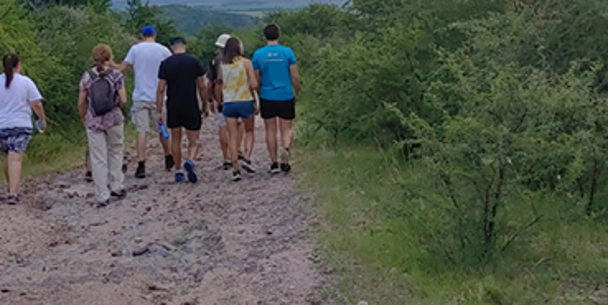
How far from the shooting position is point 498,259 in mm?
7460

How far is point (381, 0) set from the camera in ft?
54.0

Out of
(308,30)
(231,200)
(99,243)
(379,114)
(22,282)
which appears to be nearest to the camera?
(22,282)

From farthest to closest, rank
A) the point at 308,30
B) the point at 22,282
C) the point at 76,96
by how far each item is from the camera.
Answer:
the point at 308,30 → the point at 76,96 → the point at 22,282

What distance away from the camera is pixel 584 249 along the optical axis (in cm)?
787

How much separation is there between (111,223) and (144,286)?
8.49ft

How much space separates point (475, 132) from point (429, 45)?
5.80m

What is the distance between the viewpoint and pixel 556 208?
8.76m

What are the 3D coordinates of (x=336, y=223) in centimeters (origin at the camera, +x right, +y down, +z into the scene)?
(29, 64, 902)

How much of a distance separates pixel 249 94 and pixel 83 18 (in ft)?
40.3

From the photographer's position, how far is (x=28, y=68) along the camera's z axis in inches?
636

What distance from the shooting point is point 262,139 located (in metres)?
17.3

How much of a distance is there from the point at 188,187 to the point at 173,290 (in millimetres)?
4345

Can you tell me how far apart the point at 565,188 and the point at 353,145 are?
5.22 metres

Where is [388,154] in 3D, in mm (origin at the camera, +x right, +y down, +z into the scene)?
(1017, 14, 12106)

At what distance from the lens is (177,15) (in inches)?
2796

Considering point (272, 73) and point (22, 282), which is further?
point (272, 73)

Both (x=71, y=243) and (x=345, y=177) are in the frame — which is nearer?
(x=71, y=243)

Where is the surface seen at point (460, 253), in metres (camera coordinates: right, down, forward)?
(1.15, 0.74, 7.46)

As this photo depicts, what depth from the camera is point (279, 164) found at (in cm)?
1253

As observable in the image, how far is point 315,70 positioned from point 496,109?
384 inches

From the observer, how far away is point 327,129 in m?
14.8

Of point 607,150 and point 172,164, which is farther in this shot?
point 172,164
